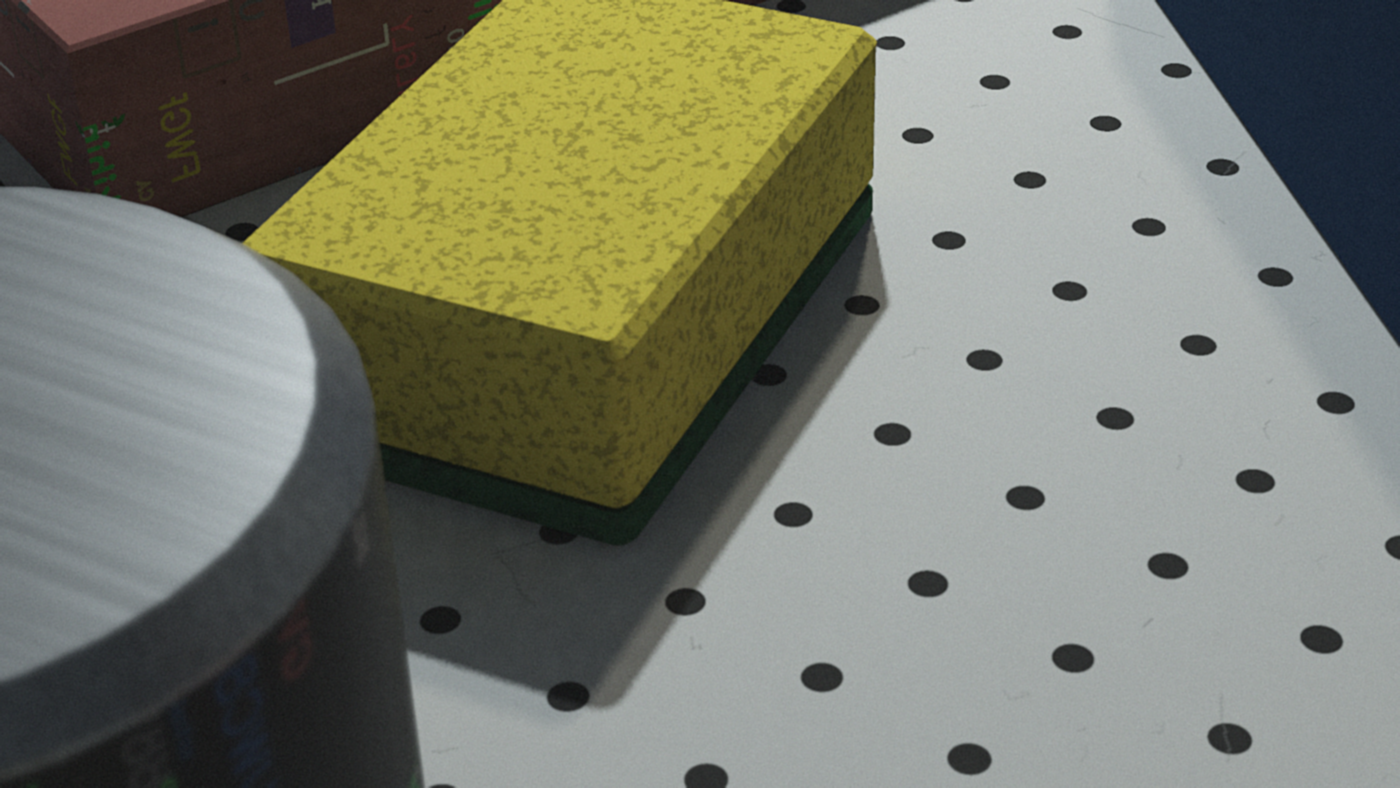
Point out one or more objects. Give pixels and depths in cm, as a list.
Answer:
- sponge (586,243): 33.8 cm

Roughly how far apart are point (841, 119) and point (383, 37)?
0.284 feet

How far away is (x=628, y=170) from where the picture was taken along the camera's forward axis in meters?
0.353

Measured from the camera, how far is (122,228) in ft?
0.676

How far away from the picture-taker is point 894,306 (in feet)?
1.261

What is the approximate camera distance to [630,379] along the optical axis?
324 mm

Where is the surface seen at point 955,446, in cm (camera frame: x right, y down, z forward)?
(3.7, 0.8, 35.6)

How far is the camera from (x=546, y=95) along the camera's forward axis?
37.1cm

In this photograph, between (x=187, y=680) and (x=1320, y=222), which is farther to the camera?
(x=1320, y=222)

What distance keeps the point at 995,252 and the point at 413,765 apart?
0.684 feet

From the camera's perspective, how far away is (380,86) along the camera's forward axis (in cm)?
42.0

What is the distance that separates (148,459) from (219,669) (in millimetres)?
20

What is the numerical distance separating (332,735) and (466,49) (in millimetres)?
213

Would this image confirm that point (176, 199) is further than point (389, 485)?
Yes

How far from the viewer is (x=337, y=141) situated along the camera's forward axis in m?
0.421

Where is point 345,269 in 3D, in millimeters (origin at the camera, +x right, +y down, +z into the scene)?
(-49, -17, 335)

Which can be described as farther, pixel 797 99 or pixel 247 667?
pixel 797 99

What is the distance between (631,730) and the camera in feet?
1.022
